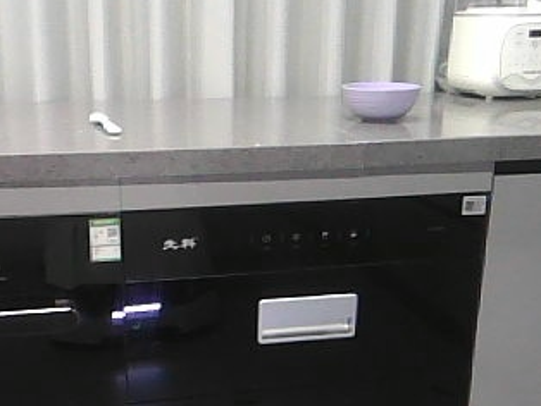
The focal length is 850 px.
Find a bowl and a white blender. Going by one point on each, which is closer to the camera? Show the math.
Bowl: pixel (374, 98), depth ≈ 143.5 cm
White blender: pixel (507, 50), depth ≈ 167.8 cm
Compare the depths: 143.5 < 167.8
Closer: bowl
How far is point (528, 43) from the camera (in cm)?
168.1
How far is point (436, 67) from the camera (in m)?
1.882
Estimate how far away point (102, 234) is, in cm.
120.9
